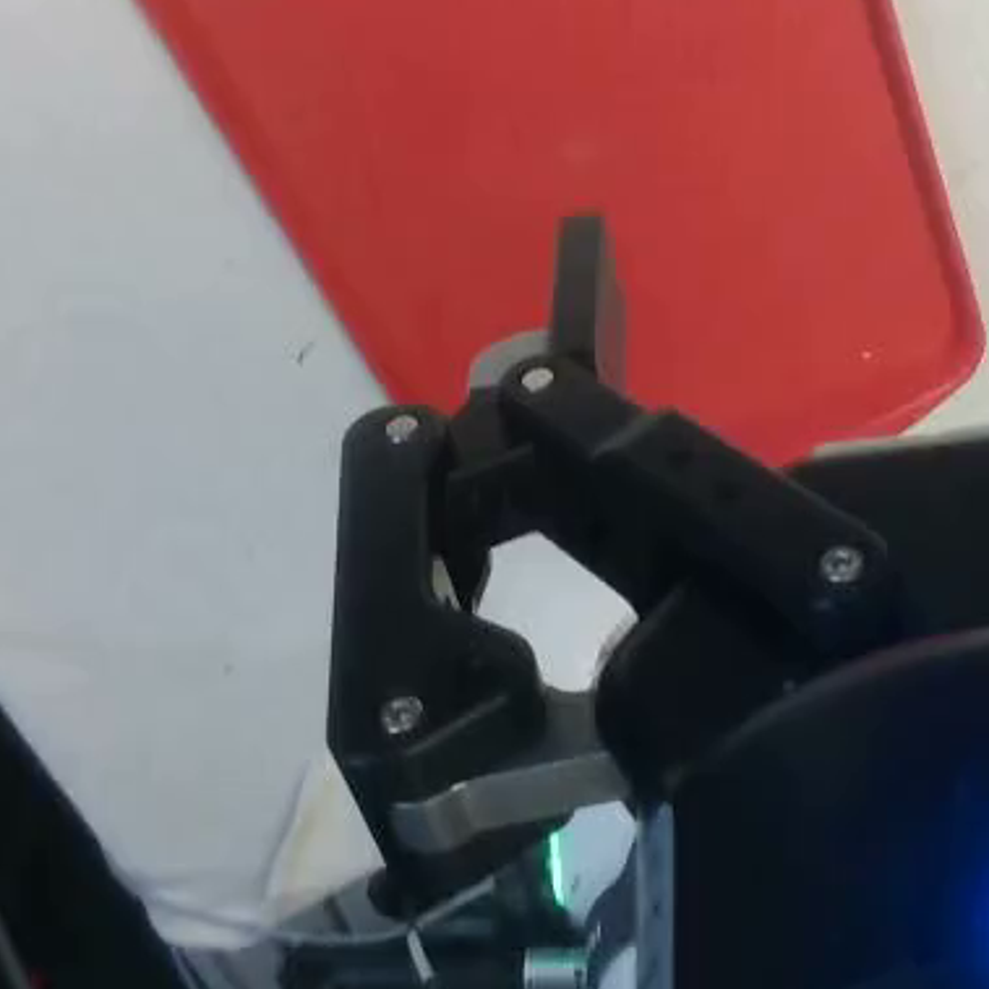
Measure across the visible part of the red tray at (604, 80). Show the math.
True size ≈ 25.8 cm
Edges: (254, 178), (888, 1)
Apparent size = √((888 − 254)² + (178 − 1)²) = 658 px
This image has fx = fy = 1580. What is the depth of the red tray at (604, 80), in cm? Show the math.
Depth = focal length × true size ÷ apparent size = 1580 × 25.8 ÷ 658 = 62.0 cm
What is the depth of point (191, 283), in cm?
67.5
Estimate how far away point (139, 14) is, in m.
0.596
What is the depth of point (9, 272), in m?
0.664
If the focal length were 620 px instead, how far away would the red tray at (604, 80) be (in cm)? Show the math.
Depth = focal length × true size ÷ apparent size = 620 × 25.8 ÷ 658 = 24.3 cm
